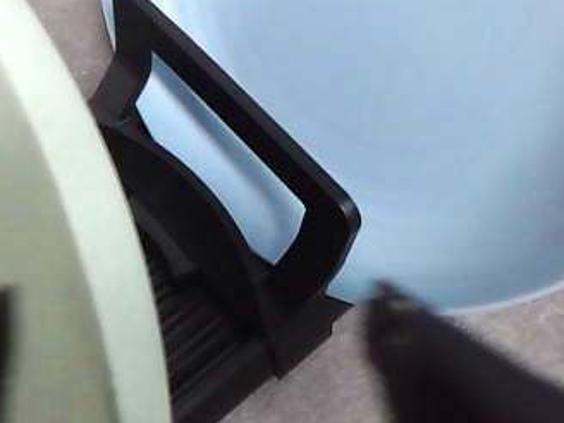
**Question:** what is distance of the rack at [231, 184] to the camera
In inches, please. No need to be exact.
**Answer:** That's 11 in.

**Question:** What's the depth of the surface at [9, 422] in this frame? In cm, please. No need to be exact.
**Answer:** Maybe 17 cm.

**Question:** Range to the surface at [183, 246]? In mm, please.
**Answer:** Depth: 265 mm.

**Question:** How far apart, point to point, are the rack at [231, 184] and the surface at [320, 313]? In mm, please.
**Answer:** Estimated: 52 mm.

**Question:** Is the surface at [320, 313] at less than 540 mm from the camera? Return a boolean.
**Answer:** True

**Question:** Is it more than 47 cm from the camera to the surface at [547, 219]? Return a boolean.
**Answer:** False

